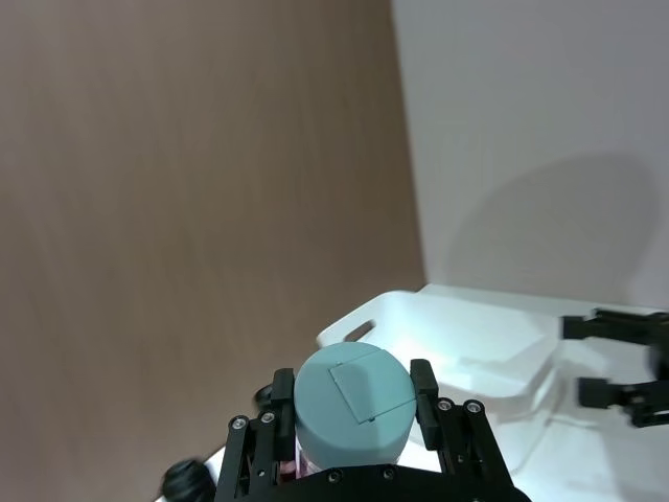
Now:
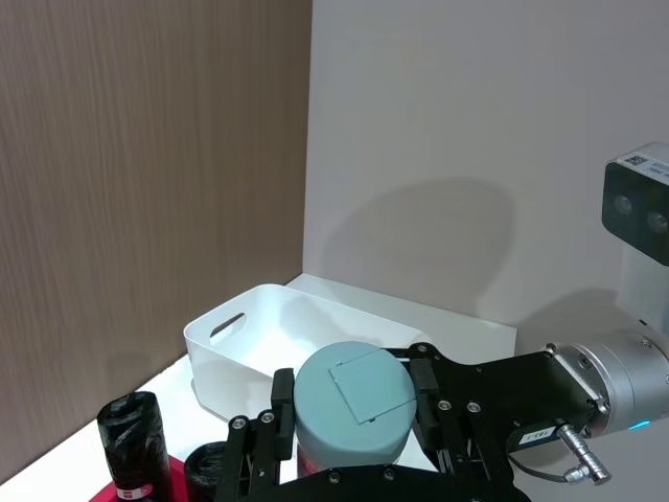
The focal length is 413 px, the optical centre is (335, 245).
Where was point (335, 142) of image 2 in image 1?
[439, 149]
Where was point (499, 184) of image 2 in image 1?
[627, 151]
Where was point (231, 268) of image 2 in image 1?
[357, 282]
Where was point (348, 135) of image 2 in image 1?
[451, 139]
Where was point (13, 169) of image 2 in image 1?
[177, 215]
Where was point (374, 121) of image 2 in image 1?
[474, 120]
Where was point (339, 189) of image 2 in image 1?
[451, 194]
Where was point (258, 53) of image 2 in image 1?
[352, 84]
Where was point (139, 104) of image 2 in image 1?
[259, 148]
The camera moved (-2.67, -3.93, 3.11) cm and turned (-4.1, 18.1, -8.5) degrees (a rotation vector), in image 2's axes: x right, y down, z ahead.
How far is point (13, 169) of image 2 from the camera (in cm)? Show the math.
Same point in image 1: (177, 215)
Lens distortion: small
Without the rotation = (177, 215) rotated by (4.1, -18.1, 8.5) degrees = (8, 137)
Shift in y = 137 − 169 = -32 px
Pixels from centre = 137 − 245 = -108 px
Depth = (focal length × move down − pixels from centre × move ahead) / shift = (413 × (-3.93) − (-108) × 3.11) / (-32) = (-1623.09 − (-335.88)) / (-32) = -1287.21 / (-32) = 40.2 cm
